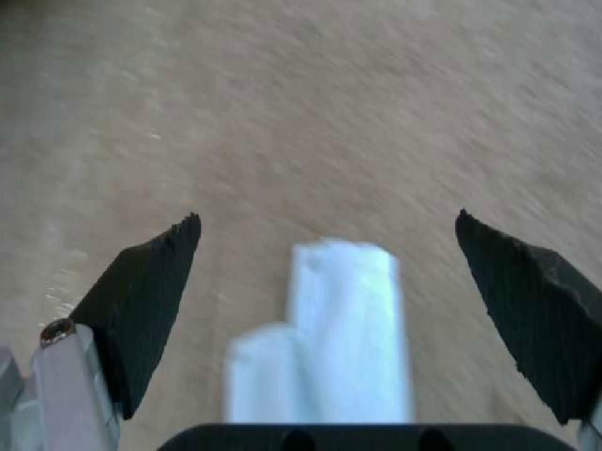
Out of the spot at (130, 346) and the spot at (327, 356), closest to the camera is the spot at (130, 346).
From the camera's viewpoint, the closer of the spot at (431, 304) and the spot at (128, 71) is the spot at (431, 304).
Of the spot at (433, 240) and the spot at (172, 292), the one with the larger depth is the spot at (433, 240).
